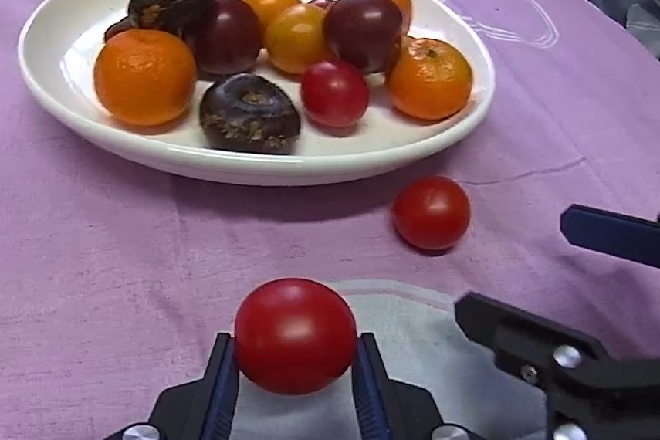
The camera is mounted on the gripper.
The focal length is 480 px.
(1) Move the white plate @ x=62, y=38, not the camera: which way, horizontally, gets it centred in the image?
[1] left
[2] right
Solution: 2
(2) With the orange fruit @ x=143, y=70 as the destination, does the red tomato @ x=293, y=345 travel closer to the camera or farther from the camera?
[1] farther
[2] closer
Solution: 1
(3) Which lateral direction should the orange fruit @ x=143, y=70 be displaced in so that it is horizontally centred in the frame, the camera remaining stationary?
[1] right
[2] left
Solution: 1
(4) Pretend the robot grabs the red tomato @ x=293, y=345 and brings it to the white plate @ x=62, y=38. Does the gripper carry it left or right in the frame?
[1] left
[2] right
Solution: 1
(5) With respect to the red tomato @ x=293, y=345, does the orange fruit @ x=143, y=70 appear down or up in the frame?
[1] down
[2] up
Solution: 2
